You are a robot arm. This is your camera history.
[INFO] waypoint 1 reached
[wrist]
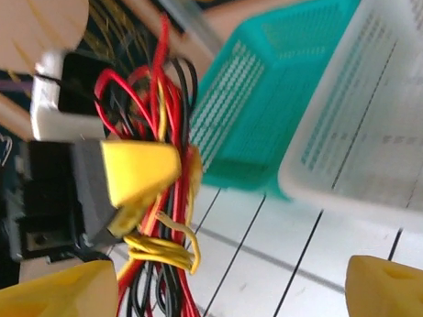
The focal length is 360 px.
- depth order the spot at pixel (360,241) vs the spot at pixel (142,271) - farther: the spot at pixel (360,241)
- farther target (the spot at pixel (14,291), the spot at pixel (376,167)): the spot at pixel (376,167)
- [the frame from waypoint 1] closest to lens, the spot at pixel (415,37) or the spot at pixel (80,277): the spot at pixel (80,277)
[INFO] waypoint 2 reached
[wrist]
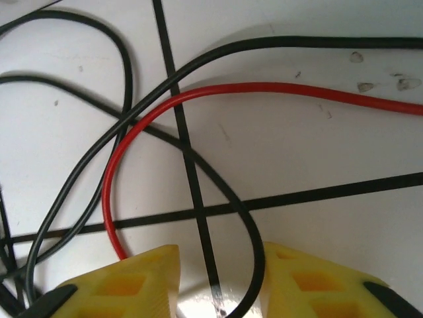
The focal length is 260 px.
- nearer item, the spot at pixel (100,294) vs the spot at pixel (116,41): the spot at pixel (100,294)
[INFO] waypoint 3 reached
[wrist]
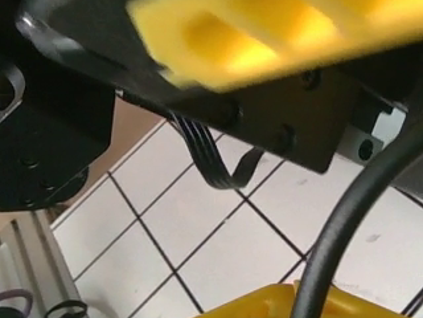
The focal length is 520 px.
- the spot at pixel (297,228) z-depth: 48.1 centimeters
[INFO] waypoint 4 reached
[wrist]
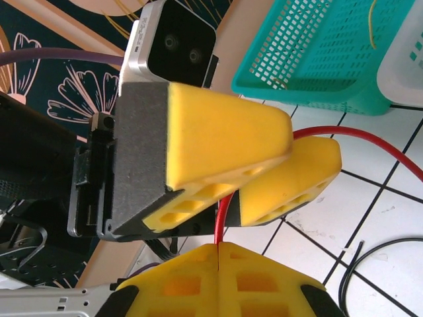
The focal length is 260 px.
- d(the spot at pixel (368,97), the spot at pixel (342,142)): 9.1 centimeters
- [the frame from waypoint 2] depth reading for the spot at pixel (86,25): 10.8 centimeters
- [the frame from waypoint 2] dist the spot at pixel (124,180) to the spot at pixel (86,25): 6.6 centimeters
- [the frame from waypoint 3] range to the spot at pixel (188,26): 6.1 centimeters
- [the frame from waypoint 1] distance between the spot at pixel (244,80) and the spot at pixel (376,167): 32.9 centimeters
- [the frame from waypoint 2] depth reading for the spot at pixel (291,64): 8.8 centimeters
